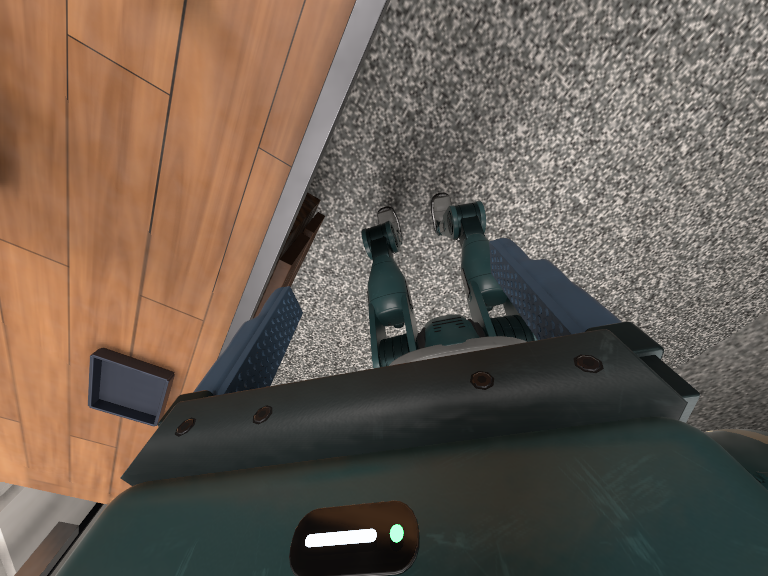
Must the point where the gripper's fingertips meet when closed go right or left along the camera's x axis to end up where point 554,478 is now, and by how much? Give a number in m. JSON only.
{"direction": "right", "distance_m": 0.022}

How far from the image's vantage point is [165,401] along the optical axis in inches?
26.24

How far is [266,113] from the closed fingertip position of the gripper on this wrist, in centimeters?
36.0

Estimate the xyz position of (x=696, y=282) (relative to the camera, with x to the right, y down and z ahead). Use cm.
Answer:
(170.3, -3.0, 147.7)

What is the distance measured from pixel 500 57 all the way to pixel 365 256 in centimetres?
96.0

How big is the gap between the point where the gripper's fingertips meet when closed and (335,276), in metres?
1.356

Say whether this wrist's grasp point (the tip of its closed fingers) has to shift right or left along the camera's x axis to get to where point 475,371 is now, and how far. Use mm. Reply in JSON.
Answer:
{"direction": "right", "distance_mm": 17}

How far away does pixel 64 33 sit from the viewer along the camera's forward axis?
1.085ft

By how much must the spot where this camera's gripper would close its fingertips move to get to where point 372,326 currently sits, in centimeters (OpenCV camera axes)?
(-3.1, 9.8, 50.5)

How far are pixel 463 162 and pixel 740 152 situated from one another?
3.834 feet

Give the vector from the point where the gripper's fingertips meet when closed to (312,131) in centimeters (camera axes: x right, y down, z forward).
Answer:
(-9.8, -20.3, 20.7)

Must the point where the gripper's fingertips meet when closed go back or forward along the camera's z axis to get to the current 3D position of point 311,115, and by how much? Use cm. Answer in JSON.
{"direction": "forward", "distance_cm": 19.9}

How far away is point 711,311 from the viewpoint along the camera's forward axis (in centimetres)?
157.5

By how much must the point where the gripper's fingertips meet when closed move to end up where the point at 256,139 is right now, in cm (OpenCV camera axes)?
(-18.5, -20.7, 23.5)

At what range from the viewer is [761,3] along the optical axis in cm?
92.0

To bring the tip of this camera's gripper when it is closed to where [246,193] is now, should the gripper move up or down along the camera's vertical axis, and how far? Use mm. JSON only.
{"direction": "up", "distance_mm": 144}

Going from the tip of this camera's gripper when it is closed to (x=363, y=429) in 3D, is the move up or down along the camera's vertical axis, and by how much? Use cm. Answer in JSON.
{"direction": "down", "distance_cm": 3.3}

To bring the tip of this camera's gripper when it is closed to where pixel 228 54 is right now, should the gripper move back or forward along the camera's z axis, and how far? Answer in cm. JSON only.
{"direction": "forward", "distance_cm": 18.7}

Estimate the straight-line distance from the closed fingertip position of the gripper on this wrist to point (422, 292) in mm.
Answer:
1393

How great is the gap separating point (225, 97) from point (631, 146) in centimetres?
152.0
